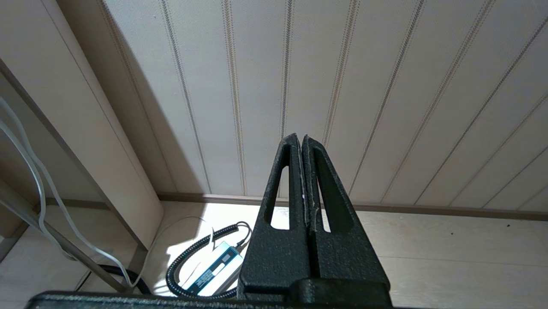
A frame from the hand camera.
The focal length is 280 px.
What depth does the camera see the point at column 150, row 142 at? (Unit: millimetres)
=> 653mm
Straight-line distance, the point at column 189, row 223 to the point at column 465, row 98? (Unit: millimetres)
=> 693mm
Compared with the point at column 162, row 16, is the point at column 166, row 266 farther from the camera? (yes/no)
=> yes
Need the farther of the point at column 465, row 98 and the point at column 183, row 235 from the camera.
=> the point at column 183, row 235
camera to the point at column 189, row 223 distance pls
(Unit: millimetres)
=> 760mm
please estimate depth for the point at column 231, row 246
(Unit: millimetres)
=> 644mm
